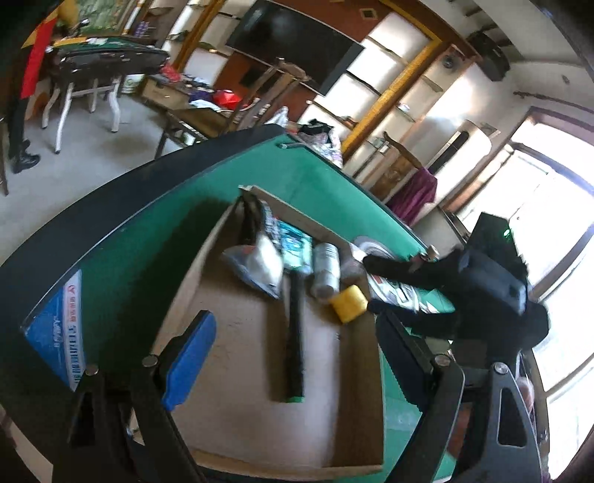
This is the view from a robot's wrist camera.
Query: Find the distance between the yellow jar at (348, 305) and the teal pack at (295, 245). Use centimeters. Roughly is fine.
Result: Roughly 10 cm in a straight line.
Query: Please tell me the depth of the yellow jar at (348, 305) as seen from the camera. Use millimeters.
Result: That's 264 mm.
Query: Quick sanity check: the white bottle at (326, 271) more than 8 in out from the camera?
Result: yep
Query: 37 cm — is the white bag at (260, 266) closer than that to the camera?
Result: yep
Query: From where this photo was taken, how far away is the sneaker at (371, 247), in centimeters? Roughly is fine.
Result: About 49 cm from the camera.
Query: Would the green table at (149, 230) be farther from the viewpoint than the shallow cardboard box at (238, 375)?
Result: yep
